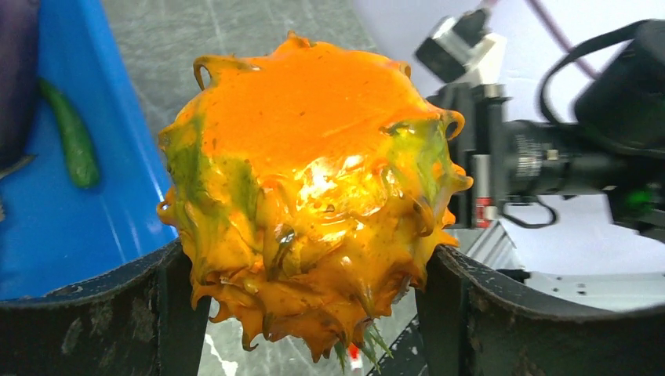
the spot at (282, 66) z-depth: 91 millimeters.
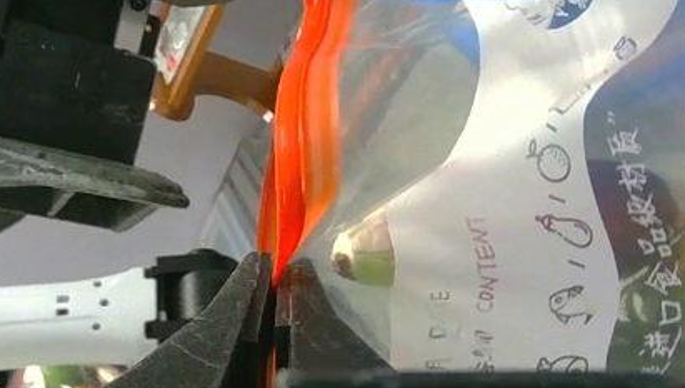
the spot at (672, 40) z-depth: 172 millimeters.
